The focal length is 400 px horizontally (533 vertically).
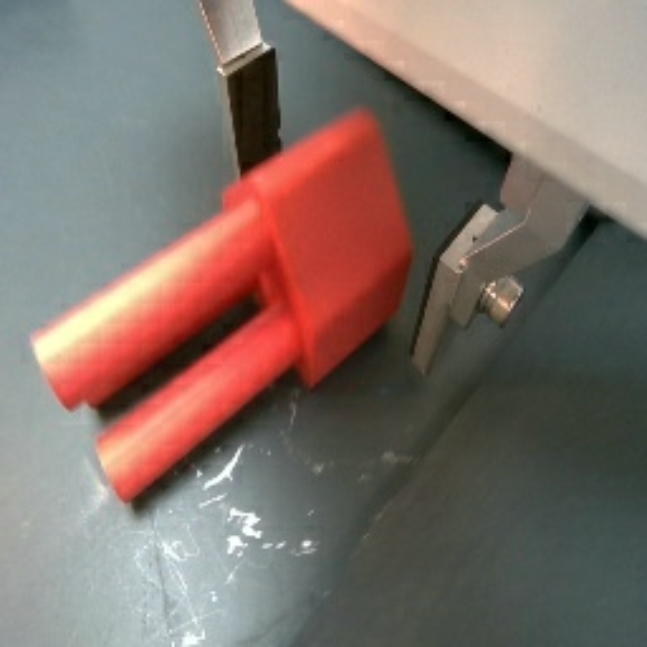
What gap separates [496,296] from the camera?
0.11m

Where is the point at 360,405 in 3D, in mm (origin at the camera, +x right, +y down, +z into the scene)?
(15, 21, 135)

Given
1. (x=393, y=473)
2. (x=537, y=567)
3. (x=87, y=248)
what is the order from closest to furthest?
1. (x=537, y=567)
2. (x=393, y=473)
3. (x=87, y=248)

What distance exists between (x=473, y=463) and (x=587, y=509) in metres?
0.03

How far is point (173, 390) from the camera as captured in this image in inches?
4.37

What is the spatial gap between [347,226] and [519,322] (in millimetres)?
88

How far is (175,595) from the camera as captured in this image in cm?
10.5

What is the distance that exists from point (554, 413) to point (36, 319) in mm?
168

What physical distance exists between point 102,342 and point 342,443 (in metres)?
0.07

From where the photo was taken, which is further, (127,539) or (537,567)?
(127,539)

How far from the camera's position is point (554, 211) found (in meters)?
0.08

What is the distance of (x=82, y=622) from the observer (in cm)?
10.0

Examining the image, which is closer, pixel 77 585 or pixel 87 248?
pixel 77 585

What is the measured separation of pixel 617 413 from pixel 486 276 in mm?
41

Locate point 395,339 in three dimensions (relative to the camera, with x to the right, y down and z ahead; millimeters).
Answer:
(30, 5, 149)

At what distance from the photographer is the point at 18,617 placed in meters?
0.10

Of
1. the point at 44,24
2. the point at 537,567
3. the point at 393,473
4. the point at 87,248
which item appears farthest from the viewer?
the point at 44,24

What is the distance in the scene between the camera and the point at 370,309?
0.414 feet

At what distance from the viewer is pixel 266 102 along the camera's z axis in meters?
0.15

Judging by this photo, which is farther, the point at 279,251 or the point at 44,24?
the point at 44,24

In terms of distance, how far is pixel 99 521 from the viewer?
0.363 feet

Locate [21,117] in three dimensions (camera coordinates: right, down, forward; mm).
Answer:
(-138, -73, 184)
